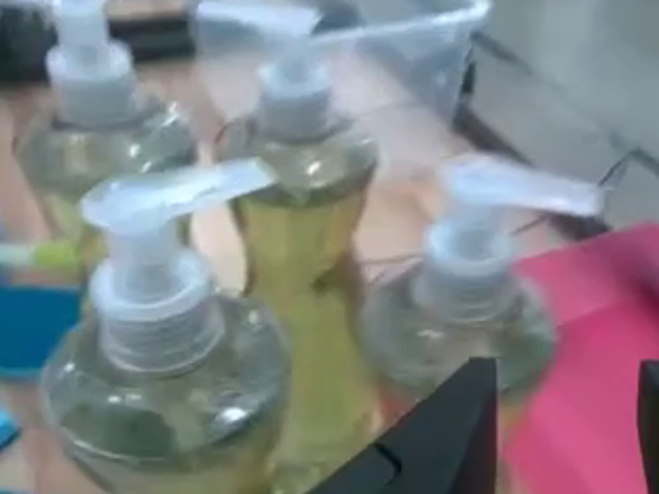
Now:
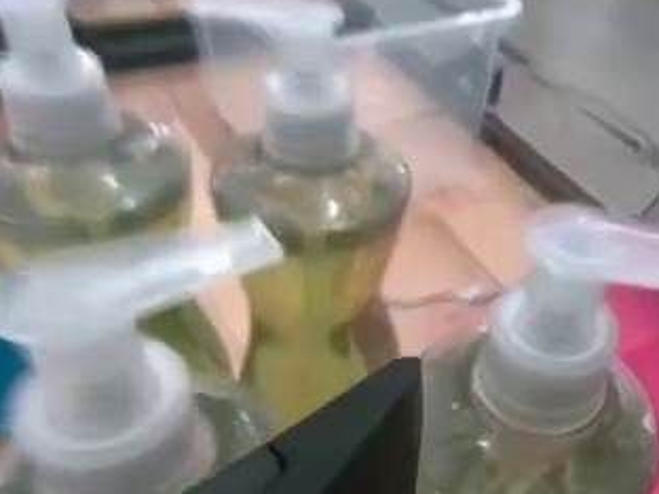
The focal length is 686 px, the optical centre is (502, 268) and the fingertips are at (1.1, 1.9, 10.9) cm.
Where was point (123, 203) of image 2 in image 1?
[145, 166]
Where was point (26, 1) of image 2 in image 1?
[74, 6]
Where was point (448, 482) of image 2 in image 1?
[398, 359]
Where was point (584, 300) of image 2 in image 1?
[490, 220]
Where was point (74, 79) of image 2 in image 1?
[110, 67]
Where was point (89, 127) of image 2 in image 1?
[120, 106]
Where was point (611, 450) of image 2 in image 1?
[515, 337]
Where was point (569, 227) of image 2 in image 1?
[481, 168]
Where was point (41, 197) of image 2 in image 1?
[79, 159]
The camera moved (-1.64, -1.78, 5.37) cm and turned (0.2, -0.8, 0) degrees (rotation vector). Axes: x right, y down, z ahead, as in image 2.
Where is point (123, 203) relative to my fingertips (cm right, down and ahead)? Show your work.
In image 1: (145, 166)
Lens distortion: small
Without the rotation = (145, 166) rotated by (-0.2, 0.8, 0) degrees = (157, 169)
Disparity in x = 157 - 123 = 34 px
Pixels from centre = 157 - 502 = -345 px
Depth = (focal length * move right - pixels from centre * move ahead) / disparity = (686 * (-1.64) - (-345) * 5.37) / 34 = (-1125.04 - (-1852.65)) / 34 = 727.61 / 34 = 21.4 cm
Right of the camera = (x - centre x) * depth / focal length = (123 - 502) * 21.4 / 686 = -11.8 cm
Down from the camera = (y - centre y) * depth / focal length = (203 - 268) * 21.4 / 686 = -2.0 cm
From the fingertips = (right, down, depth) - fingertips = (-11.8, -2.0, 21.4) - (1.1, 1.9, 10.9) = (-12.9, -3.9, 10.5) cm
Between the fingers? no
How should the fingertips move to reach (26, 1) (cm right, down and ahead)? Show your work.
In image 1: (74, 6)
Lens distortion: small
Without the rotation = (74, 6) rotated by (-0.2, 0.8, 0) degrees = (88, 11)
Disparity in x = 88 - 26 = 62 px
Pixels from centre = 88 - 502 = -414 px
Depth = (focal length * move right - pixels from centre * move ahead) / disparity = (686 * (-1.64) - (-414) * 5.37) / 62 = (-1125.04 - (-2223.18)) / 62 = 1098.14 / 62 = 17.7 cm
Right of the camera ~ -12.5 cm
Down from the camera ~ -7.0 cm
From the fingertips = (right, down, depth) - fingertips = (-12.5, -7.0, 17.7) - (1.1, 1.9, 10.9) = (-13.6, -8.9, 6.8) cm
Between the fingers? no
